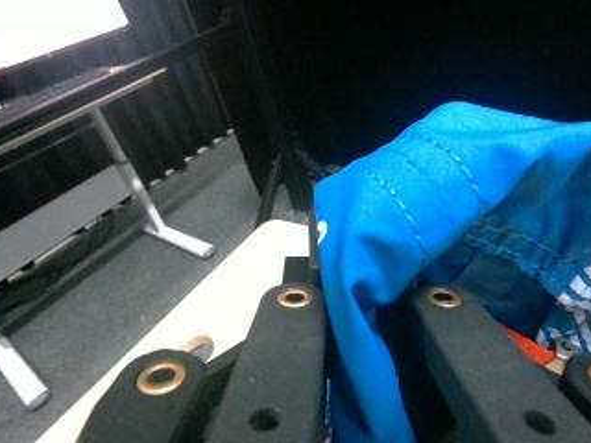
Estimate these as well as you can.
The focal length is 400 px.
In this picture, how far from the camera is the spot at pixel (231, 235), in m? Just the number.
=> 1.75
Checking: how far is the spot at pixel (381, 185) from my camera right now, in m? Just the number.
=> 0.08
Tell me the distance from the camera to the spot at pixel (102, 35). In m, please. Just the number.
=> 1.42
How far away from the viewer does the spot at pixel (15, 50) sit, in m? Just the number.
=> 1.30
